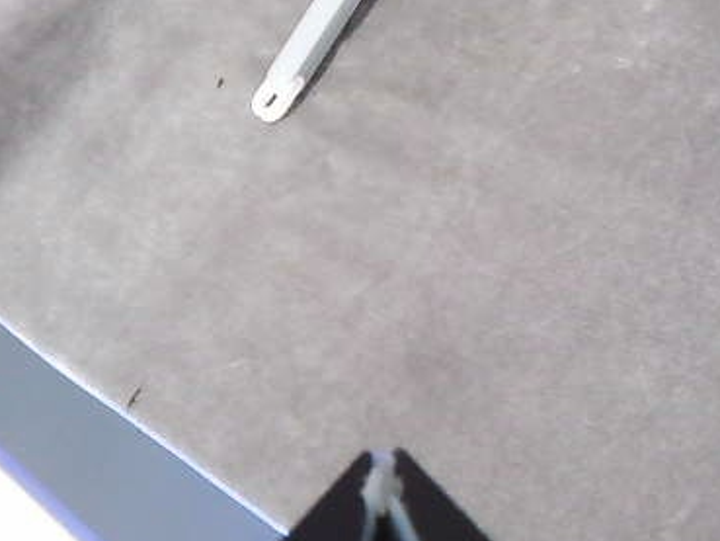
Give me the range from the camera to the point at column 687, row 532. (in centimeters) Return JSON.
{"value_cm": 27.2}

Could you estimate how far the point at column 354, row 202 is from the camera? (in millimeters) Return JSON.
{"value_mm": 375}

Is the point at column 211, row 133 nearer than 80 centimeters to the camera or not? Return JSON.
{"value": true}

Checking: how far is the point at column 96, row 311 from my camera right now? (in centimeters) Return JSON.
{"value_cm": 41.0}

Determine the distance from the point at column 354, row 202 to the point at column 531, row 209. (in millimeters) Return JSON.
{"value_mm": 78}

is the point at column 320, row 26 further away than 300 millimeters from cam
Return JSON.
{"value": true}

